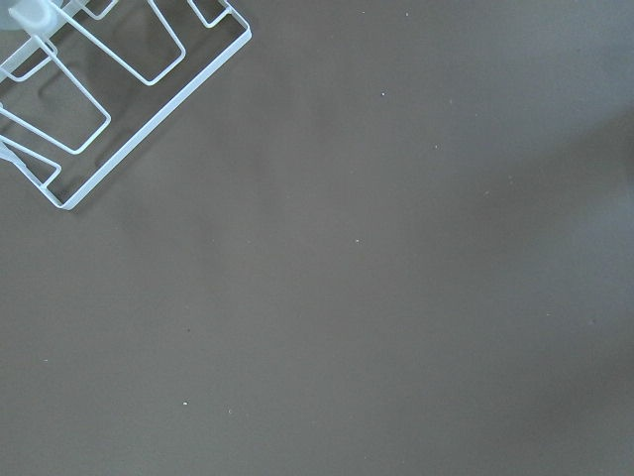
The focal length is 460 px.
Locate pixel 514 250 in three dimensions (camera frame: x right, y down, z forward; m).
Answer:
(0.173, 0.008, 0.404)

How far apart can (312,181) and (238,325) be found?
0.141 m

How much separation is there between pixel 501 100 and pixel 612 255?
168 millimetres

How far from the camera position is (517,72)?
0.414 m

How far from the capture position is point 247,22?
415 mm

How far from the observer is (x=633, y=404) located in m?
0.396

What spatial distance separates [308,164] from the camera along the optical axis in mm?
407

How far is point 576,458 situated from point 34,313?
482 mm

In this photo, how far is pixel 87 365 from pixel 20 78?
25.8 cm

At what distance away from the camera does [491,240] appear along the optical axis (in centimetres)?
40.4

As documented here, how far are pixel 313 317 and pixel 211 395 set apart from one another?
10.9 centimetres

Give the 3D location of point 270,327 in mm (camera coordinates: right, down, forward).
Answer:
(-40, 75, 398)

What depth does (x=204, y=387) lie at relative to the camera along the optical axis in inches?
15.51

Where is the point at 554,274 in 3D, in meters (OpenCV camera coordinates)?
(0.207, 0.029, 0.403)

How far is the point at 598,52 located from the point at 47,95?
497 millimetres

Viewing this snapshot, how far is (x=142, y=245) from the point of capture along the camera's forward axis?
0.401m

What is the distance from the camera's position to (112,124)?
407mm

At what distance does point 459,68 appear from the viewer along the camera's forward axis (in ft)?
1.357
